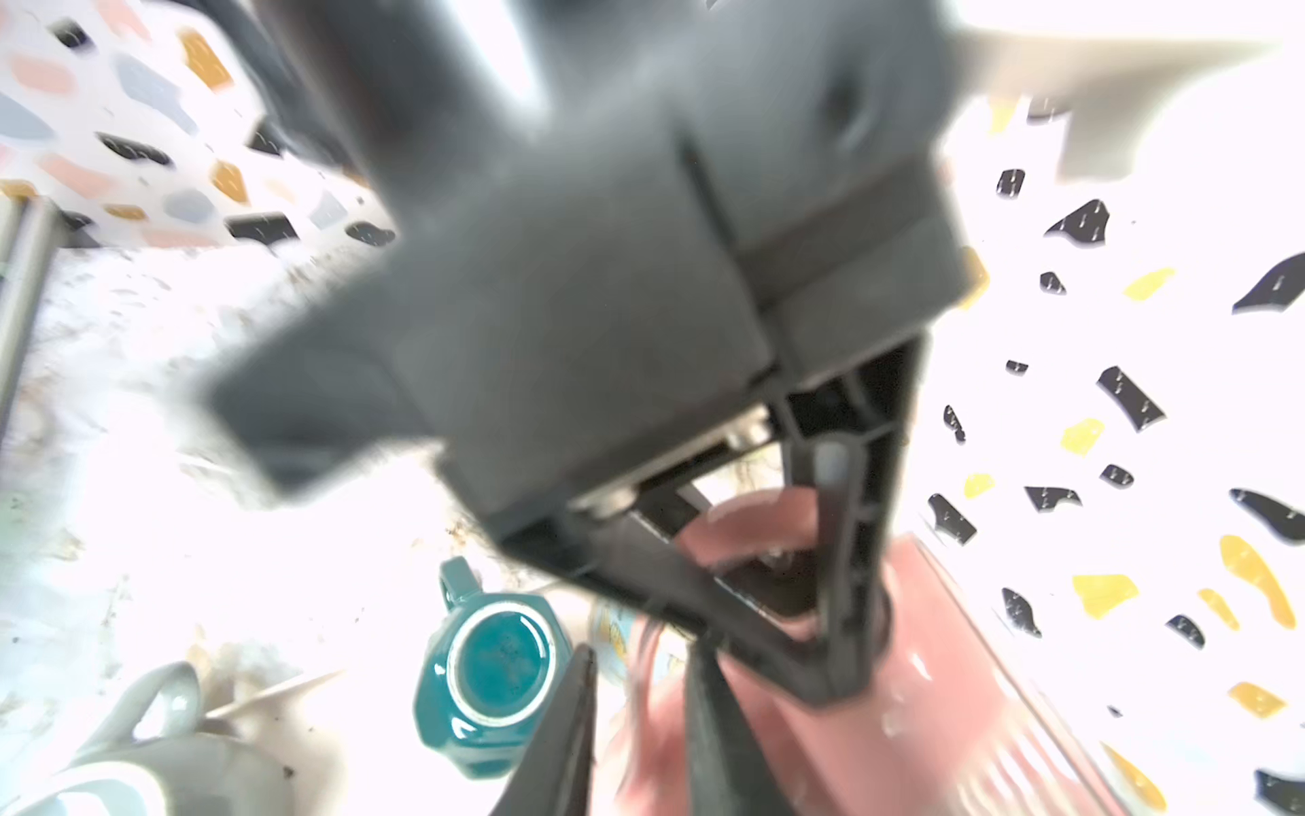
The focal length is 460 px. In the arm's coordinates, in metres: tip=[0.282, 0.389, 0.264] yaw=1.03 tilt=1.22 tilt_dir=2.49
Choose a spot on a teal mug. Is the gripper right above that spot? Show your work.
Teal mug: at (500, 647)
Where the gripper would land: (637, 665)
Error right in the picture: about -0.025 m
Error up in the picture: about 0.038 m
Picture right, in the arm's axes = (cos(yaw), sin(yaw)) = (cos(1.03), sin(1.03)) = (0.515, 0.857)
Picture up, in the arm's axes = (-sin(yaw), cos(yaw)) = (-0.857, 0.515)
Move = error right * picture right + error up * picture up = -0.025 * (0.515, 0.857) + 0.038 * (-0.857, 0.515) = (-0.045, -0.002) m
Goal = tip + move = (0.282, 0.389) + (-0.045, -0.002) = (0.237, 0.387) m
Distance to move = sqrt((-0.045)^2 + (-0.002)^2) = 0.045 m
Lined up (within 0.02 m)? 0.045 >= 0.02, so no
